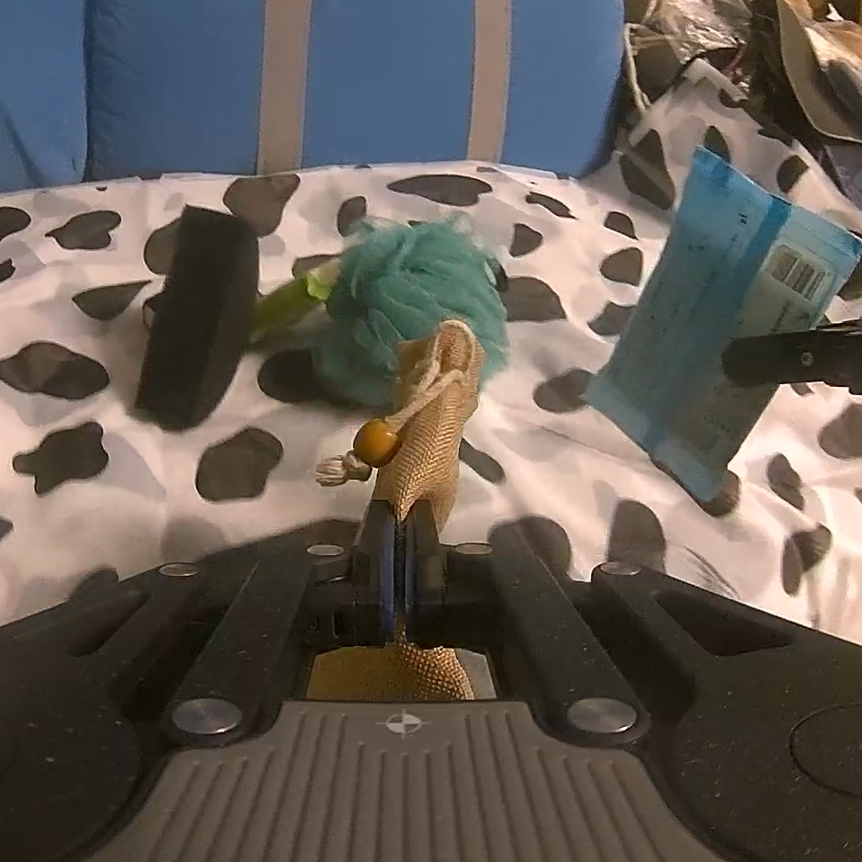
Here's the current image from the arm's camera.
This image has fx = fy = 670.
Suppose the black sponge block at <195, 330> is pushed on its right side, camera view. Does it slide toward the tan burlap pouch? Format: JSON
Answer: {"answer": "no"}
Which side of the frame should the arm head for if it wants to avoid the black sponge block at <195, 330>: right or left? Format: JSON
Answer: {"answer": "right"}
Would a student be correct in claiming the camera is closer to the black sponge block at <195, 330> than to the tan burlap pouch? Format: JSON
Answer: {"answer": "no"}
